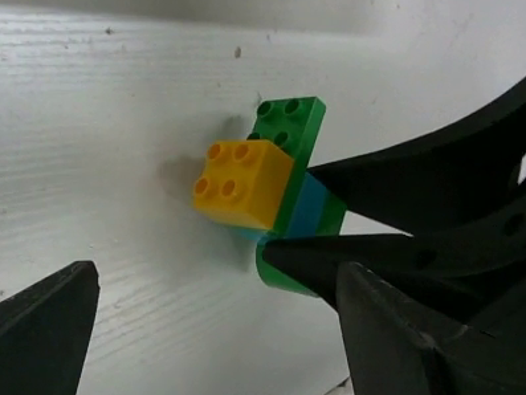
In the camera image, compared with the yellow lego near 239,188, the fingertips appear lower.
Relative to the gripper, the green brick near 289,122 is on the right.
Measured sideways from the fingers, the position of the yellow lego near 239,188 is 0.4 centimetres right.
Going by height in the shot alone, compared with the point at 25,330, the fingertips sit higher.
